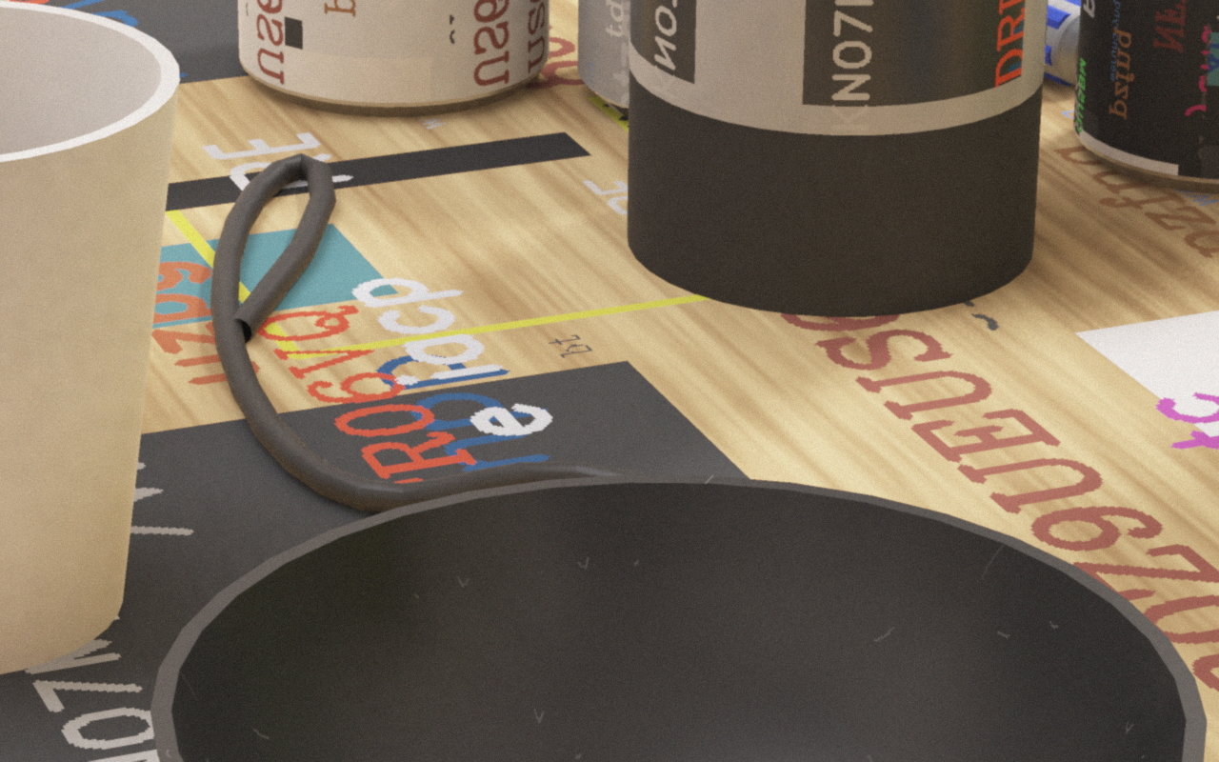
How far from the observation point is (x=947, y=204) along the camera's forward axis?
2.824 ft

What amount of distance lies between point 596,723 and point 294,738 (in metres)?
0.054

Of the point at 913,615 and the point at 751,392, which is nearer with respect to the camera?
the point at 913,615

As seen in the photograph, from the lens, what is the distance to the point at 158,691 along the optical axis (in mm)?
601

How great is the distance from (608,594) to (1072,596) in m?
0.077

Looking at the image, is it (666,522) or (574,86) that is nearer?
(666,522)

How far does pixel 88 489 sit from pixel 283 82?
0.281 metres

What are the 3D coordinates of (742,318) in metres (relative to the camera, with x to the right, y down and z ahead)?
(0.027, -0.013, 0.863)

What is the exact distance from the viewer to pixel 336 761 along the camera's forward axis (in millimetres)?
640

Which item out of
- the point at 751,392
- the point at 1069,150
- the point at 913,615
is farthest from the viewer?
the point at 1069,150

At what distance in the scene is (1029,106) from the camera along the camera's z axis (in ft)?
2.862

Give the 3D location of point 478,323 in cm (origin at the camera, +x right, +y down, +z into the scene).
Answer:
(-2.7, -1.2, 85.9)

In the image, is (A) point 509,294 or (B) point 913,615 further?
(A) point 509,294

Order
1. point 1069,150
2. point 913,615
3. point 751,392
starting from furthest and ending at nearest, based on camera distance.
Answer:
1. point 1069,150
2. point 751,392
3. point 913,615

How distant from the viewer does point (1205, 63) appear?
91.7cm

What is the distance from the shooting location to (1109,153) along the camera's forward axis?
3.082 feet

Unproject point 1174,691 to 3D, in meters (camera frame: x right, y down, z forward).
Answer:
(0.082, 0.045, 0.606)

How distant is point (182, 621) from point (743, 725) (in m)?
0.119

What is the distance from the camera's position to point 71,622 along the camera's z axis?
0.719 meters

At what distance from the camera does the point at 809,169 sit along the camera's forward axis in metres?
0.852

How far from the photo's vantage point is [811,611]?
0.666 m

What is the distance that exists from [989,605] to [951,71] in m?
0.221

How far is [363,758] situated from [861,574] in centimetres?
8.5
